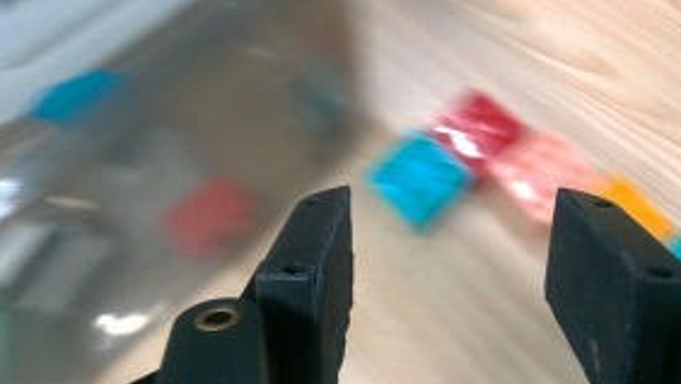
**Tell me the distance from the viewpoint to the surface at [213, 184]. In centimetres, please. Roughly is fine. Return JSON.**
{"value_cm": 21}

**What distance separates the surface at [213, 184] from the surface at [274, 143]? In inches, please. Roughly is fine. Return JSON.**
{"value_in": 2}

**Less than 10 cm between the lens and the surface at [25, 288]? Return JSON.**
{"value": false}

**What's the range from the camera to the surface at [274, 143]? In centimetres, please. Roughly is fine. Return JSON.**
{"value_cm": 26}

